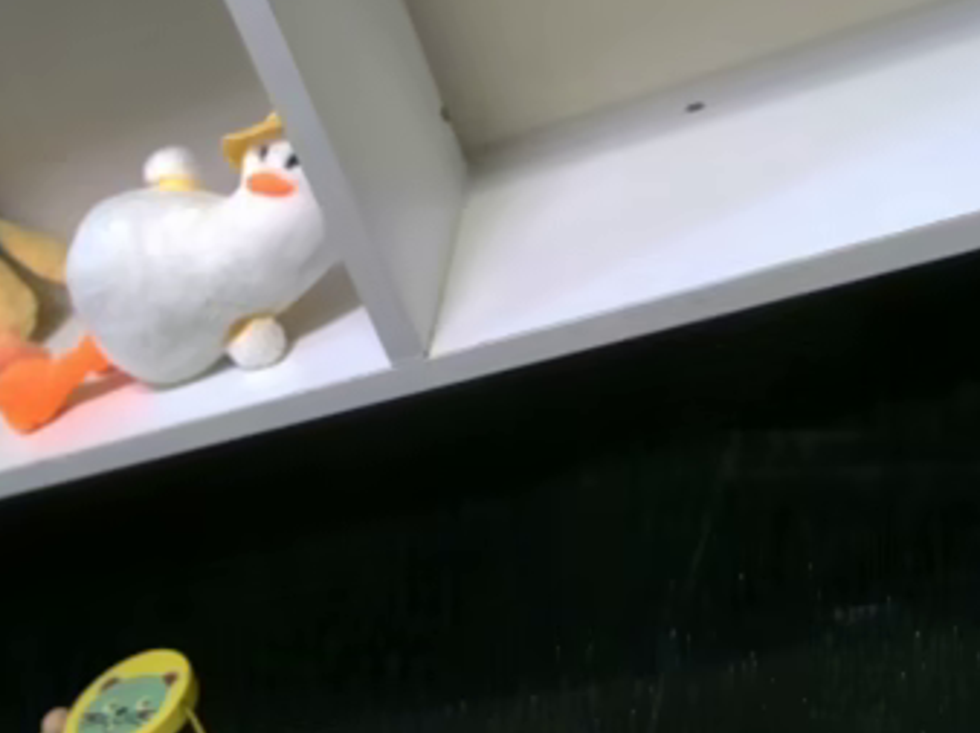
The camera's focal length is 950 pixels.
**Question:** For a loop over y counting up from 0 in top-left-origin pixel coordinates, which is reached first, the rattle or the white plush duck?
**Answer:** the white plush duck

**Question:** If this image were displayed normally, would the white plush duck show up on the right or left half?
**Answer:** left

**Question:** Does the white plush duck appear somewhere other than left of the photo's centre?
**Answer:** no

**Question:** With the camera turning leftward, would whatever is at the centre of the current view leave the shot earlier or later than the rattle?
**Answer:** earlier

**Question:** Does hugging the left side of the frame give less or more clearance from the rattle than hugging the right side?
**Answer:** less

